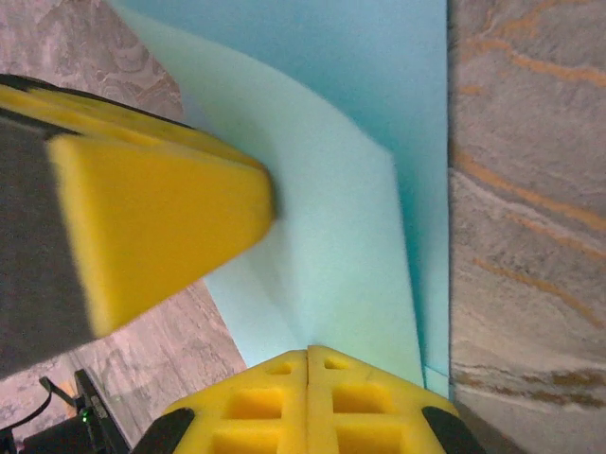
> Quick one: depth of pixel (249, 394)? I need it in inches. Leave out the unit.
2.8
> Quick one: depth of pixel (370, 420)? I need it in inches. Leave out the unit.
2.3
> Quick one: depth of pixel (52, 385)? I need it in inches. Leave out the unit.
17.1
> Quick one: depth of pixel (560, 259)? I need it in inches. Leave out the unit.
2.0
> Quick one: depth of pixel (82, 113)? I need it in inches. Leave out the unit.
3.0
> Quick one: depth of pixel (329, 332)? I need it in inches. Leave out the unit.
3.5
